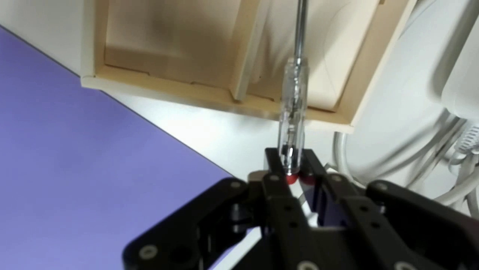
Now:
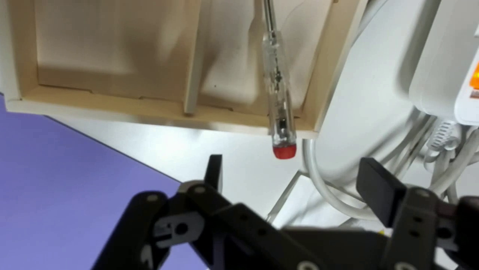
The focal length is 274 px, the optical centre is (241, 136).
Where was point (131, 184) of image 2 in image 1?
[173, 163]
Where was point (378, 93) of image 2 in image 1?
[410, 94]
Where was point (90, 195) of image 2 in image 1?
[136, 170]
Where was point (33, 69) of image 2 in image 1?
[102, 50]
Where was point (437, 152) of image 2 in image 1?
[464, 155]
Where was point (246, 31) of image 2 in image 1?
[294, 26]
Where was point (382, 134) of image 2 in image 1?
[410, 134]
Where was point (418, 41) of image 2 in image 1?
[454, 45]
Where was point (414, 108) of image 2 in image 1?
[445, 110]
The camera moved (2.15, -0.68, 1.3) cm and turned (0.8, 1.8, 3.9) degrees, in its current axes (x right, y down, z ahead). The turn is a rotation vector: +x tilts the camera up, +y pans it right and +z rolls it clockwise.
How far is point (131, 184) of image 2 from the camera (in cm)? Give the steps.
In image 1: (173, 163)
Lens distortion: small
Without the rotation = (173, 163) rotated by (-0.8, -1.8, -3.9) degrees = (166, 172)
Disparity in x = 166 − 131 = 35 px
Pixels from centre = 166 − 241 = -75 px
Depth = (focal length × move right − pixels from centre × move ahead) ÷ disparity = (274 × 2.15 − (-75) × 1.3) ÷ 35 = (589.1 − (-97.5)) ÷ 35 = 686.6 ÷ 35 = 19.6 cm
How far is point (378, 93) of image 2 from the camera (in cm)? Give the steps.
In image 1: (410, 94)
Lens distortion: small
Without the rotation = (410, 94) rotated by (-0.8, -1.8, -3.9) degrees = (395, 88)
Disparity in x = 395 − 378 = 17 px
Pixels from centre = 395 − 241 = 154 px
Depth = (focal length × move right − pixels from centre × move ahead) ÷ disparity = (274 × 2.15 − 154 × 1.3) ÷ 17 = (589.1 − 200.2) ÷ 17 = 388.9 ÷ 17 = 22.9 cm
